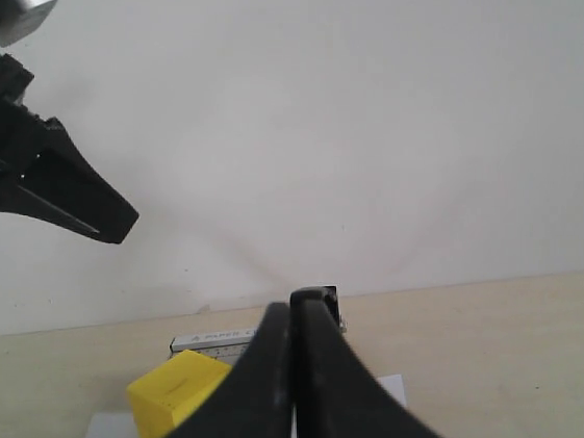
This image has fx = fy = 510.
[request] What's the depth of the point at (477,423) in this frame?
Options: 21 centimeters | 44 centimeters | 30 centimeters
[reply] 44 centimeters
[request] Depth comparison between the point at (189,436) and the point at (580,139): which is farther?
Options: the point at (580,139) | the point at (189,436)
[reply] the point at (580,139)
[request] What is the distance between the point at (95,419) and the point at (372,266), measured point to point?
Options: 37 centimeters | 68 centimeters | 20 centimeters
[reply] 37 centimeters
